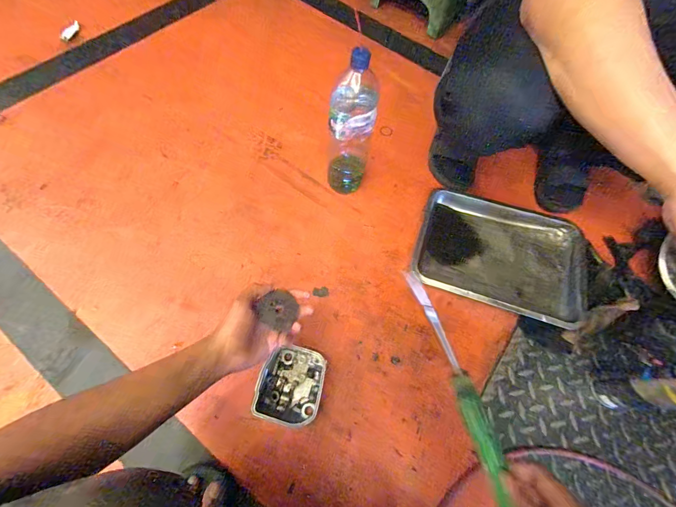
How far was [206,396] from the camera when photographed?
547 mm

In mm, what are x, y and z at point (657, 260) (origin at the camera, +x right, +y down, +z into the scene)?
(680, 14, 668)

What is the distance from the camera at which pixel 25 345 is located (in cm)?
57.1

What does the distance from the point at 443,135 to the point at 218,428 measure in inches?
31.39

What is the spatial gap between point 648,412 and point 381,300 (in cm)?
52.8

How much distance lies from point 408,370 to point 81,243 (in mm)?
685

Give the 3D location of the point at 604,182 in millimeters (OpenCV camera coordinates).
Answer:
(640, -170, 754)

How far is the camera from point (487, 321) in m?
0.633

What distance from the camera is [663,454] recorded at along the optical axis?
1.843 feet

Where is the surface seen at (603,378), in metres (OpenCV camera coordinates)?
(0.507, 0.238, 0.599)

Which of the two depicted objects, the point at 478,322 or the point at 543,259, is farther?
the point at 543,259

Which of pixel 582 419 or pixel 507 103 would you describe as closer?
pixel 582 419

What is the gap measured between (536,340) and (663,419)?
0.816ft

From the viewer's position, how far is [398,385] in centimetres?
58.7

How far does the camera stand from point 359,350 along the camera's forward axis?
0.610 metres

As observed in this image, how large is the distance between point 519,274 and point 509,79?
45.5 centimetres

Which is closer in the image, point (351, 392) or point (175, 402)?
point (175, 402)

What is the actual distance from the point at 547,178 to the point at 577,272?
0.937 ft

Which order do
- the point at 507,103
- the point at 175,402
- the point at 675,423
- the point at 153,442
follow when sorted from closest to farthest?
1. the point at 175,402
2. the point at 153,442
3. the point at 675,423
4. the point at 507,103

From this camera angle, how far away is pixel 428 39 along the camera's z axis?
106.8 centimetres

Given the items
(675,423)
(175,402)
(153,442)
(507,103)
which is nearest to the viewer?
(175,402)

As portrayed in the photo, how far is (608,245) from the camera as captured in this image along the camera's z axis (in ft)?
2.454

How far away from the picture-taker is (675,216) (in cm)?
32.3
